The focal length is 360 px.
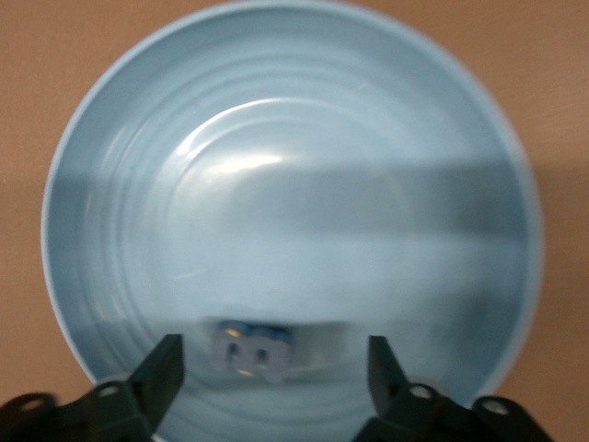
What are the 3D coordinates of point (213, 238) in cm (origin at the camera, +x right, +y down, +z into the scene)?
(-3.9, 0.6, 16.5)

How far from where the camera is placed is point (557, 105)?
147mm

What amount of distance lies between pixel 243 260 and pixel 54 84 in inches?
4.71

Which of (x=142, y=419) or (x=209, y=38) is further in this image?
(x=209, y=38)

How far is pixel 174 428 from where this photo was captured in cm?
16.6

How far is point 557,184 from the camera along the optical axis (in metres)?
0.15

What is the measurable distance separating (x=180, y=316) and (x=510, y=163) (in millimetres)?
156

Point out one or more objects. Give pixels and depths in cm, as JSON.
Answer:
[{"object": "small blue letter", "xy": [250, 351], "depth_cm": 16.6}]

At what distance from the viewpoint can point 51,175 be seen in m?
0.14

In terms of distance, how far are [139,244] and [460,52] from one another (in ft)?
0.54

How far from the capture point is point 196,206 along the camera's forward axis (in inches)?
6.44

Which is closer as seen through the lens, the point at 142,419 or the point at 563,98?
the point at 142,419

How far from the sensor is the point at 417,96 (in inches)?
5.43

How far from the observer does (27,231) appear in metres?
0.18

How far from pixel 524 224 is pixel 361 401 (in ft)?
0.34

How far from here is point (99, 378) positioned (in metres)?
0.16

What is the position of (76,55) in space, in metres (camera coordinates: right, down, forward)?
(-0.100, -0.077, 0.161)

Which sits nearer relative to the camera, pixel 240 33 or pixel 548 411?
pixel 240 33
